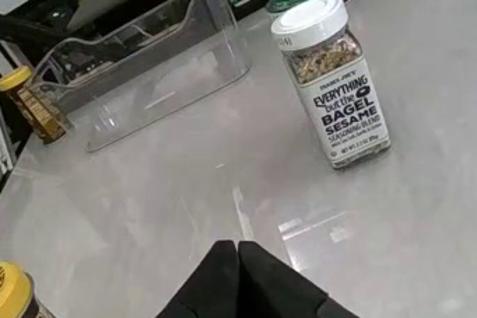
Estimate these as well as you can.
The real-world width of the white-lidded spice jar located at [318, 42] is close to 4.3 cm.
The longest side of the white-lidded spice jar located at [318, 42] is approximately 10.6 cm.
